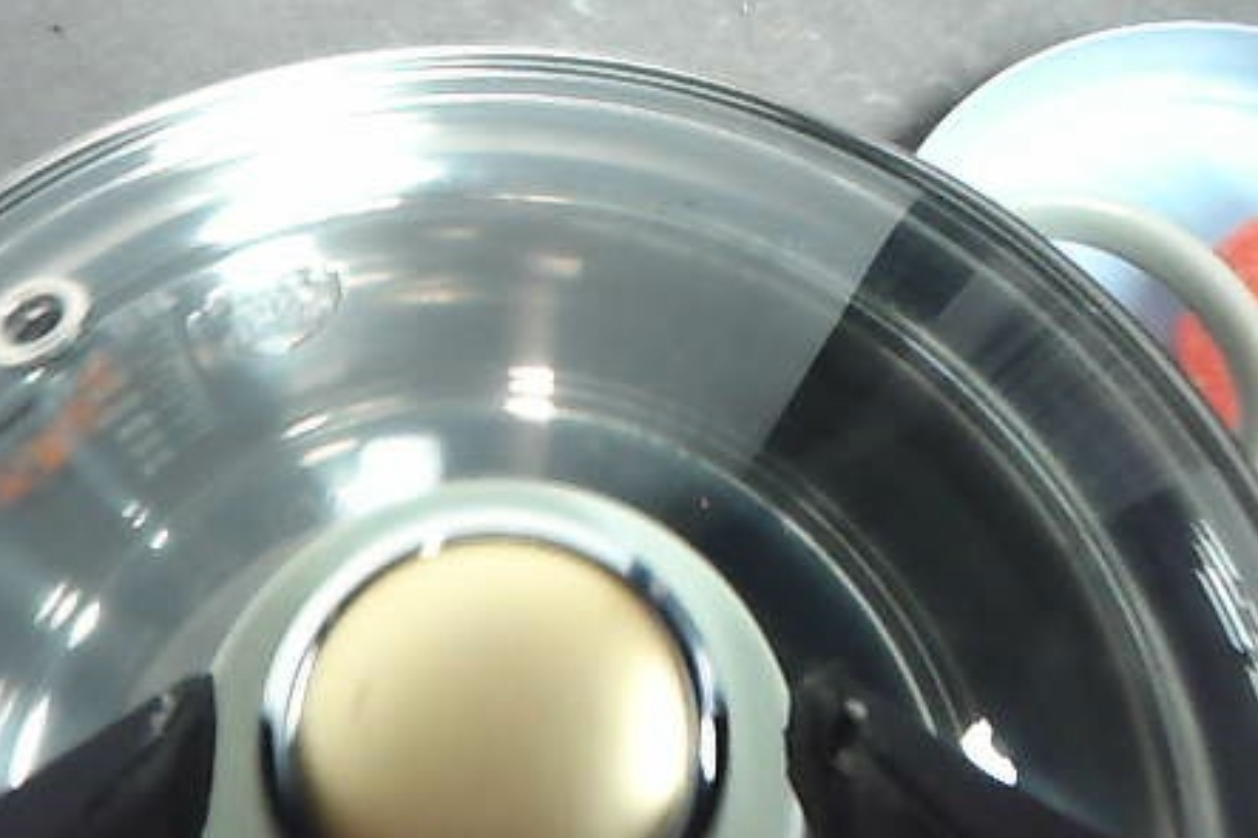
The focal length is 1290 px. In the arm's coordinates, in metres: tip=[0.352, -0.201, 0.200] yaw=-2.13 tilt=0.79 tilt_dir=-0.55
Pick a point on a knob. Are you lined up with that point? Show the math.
Knob: at (492, 722)
Going straight down, the gripper lands at: (506, 714)
Error right in the image: about -0.001 m
Error up in the image: about -0.003 m
Image right, in the arm's axes = (cos(yaw), sin(yaw)) = (cos(-2.13), sin(-2.13)) = (-0.531, -0.848)
Image up, in the arm's axes = (-sin(yaw), cos(yaw)) = (0.848, -0.531)
Move = error right * image right + error up * image up = -0.001 * (-0.531, -0.848) + (-0.003) * (0.848, -0.531) = (-0.002, 0.002) m
Goal = tip + move = (0.352, -0.201) + (-0.002, 0.002) = (0.350, -0.199) m
Distance to move = sqrt((-0.002)^2 + 0.002^2) = 0.003 m
Lined up (within 0.02 m)? 0.003 < 0.02, so yes
